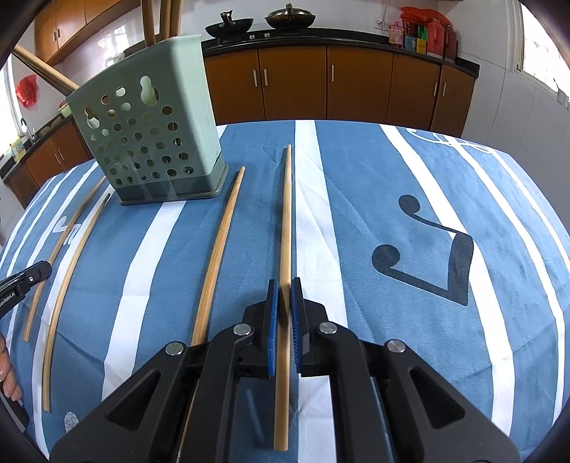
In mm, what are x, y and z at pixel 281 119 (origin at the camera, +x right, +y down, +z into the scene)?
(-17, -691, 1237)

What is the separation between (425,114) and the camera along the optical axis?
3.738 feet

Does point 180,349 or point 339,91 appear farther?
point 339,91

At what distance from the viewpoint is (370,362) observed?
6.4 cm

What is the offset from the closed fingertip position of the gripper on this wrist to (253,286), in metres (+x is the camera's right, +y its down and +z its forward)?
(-0.020, -0.002, 0.005)

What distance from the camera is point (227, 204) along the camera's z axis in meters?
0.18

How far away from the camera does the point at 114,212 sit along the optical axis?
0.641 feet

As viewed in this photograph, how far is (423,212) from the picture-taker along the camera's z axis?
0.556ft

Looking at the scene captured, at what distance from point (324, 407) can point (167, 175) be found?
8.29 inches

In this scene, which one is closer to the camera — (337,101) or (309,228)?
(309,228)

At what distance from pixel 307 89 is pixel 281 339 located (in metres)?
1.32

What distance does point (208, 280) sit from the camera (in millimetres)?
133

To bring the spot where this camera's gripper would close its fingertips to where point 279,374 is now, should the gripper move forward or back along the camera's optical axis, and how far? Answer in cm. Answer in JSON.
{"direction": "back", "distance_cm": 3.1}

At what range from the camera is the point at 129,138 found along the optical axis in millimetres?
141

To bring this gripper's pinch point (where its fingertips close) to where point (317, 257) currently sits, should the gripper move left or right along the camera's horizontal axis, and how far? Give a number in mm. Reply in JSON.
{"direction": "right", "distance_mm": 21}

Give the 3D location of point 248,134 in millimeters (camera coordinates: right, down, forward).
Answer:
(-49, -132, 276)

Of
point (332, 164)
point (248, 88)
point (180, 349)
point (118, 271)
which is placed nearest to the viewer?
point (180, 349)

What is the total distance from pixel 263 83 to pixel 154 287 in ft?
4.17

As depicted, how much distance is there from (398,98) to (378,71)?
234 mm

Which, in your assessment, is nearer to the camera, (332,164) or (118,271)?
(118,271)

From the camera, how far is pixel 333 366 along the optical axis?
0.06 m

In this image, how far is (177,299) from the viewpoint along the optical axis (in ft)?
0.42

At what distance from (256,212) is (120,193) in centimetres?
16.0

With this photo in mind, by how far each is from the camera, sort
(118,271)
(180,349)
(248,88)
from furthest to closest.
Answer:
(248,88) → (118,271) → (180,349)

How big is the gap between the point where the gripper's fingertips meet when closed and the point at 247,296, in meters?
0.02

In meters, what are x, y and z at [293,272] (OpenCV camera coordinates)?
(0.005, 0.026, 0.140)

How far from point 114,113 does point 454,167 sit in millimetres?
378
